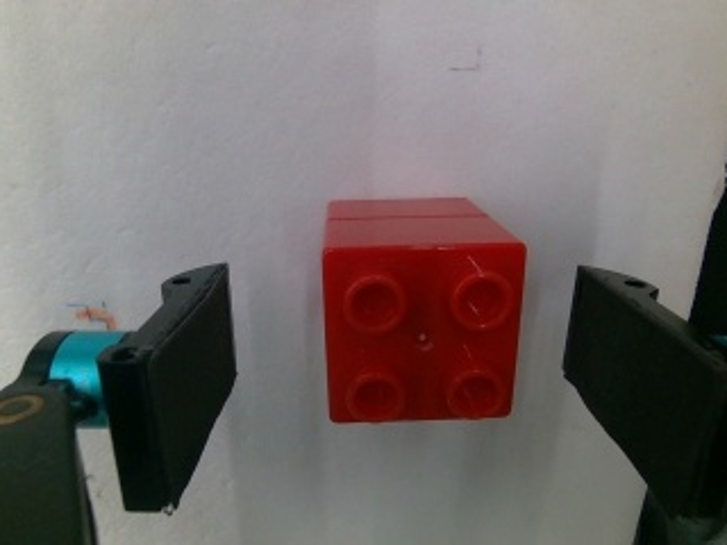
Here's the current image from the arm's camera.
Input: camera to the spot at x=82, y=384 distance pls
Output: It's 72 mm away.
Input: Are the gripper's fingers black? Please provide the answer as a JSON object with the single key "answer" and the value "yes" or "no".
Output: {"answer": "yes"}
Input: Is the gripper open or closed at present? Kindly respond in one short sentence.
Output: The gripper is open.
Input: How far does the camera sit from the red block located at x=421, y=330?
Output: It's about 75 mm away.
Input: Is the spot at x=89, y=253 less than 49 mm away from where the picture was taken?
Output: no
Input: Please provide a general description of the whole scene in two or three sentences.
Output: A red toy block with four round studs rests on a plain white surface, positioned between the two black fingers of a gripper. A teal metallic part is visible beside the left finger. The surface bears a few small marks, including a faint orange one on the left.
